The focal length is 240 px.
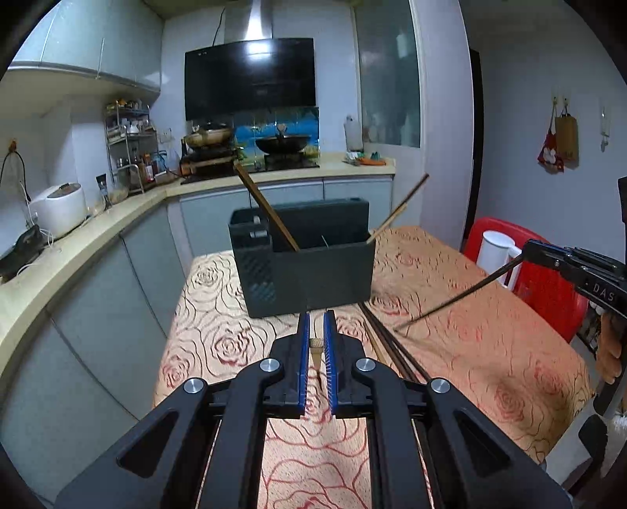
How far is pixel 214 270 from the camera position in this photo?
1.724 ft

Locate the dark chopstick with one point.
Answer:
(468, 291)

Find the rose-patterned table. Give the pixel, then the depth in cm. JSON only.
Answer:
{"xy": [490, 352], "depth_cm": 27.2}

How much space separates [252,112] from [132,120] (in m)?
0.82

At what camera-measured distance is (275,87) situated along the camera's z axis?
123.1cm

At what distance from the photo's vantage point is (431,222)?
1.05 metres

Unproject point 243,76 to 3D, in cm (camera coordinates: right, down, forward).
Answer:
(-44.0, -115.7, 114.9)

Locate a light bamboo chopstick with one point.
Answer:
[316,345]

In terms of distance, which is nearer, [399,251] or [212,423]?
[212,423]

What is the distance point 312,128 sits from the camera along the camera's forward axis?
59.38 inches

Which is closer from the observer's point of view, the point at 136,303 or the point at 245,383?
the point at 245,383

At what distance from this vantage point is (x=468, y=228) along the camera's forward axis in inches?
85.25

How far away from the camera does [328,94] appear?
140.1 cm

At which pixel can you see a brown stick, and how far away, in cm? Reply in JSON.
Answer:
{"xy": [267, 208], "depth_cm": 27.7}

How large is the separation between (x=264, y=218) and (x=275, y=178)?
2.631 ft

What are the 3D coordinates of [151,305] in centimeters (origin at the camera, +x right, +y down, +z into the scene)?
(-66.1, 18.7, 81.7)

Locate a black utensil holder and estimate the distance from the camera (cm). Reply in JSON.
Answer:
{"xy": [310, 270], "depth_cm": 35.6}

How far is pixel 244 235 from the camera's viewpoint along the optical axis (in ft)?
1.03

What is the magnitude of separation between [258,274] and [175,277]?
100.1 centimetres

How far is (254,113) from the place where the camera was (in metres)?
1.38

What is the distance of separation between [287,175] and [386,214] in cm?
58.7

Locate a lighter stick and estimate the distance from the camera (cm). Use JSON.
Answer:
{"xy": [400, 208], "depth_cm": 31.8}

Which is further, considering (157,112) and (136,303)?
(157,112)
